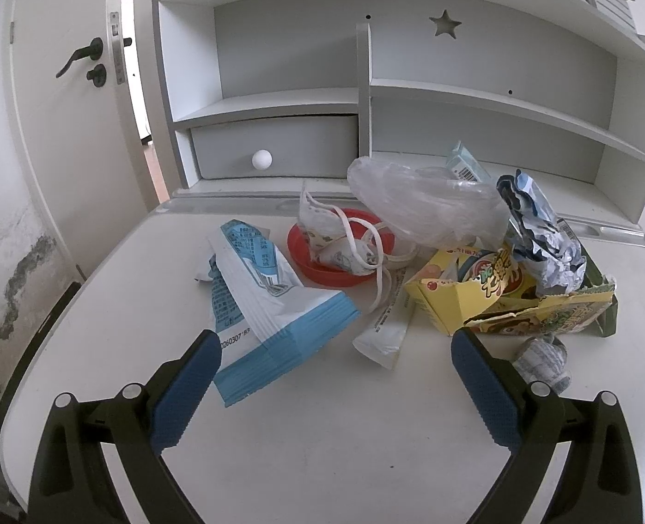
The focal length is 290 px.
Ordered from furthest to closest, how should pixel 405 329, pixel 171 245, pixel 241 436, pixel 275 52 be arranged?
pixel 275 52, pixel 171 245, pixel 405 329, pixel 241 436

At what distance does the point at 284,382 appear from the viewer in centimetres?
14.8

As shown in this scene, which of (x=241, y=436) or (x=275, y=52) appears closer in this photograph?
(x=241, y=436)

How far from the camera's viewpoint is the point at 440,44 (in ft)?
0.971

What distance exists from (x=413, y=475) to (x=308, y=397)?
0.069m

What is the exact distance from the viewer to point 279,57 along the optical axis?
0.359 m

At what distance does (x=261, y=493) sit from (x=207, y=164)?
378 mm

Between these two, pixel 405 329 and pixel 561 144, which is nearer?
pixel 405 329

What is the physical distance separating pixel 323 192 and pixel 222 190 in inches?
5.30

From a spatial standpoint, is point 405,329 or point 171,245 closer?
point 405,329

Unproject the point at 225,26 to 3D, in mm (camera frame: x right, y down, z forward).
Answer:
(-165, -386, 330)

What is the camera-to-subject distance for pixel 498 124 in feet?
1.139

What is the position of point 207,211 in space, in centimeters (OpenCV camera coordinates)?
(-13.2, -5.7, 30.5)

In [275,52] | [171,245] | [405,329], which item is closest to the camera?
[405,329]

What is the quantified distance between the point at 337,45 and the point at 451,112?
0.201 meters

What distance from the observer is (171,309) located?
7.51 inches

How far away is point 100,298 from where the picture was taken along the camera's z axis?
199mm

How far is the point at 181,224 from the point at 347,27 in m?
0.356

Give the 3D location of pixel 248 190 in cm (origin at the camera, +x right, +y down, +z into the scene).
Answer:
(-9.1, -8.7, 33.4)

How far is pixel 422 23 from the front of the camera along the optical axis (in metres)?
0.281

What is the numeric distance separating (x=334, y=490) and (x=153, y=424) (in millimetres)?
91

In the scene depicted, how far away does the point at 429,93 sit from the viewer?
24.5cm

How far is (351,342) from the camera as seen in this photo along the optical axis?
167 mm
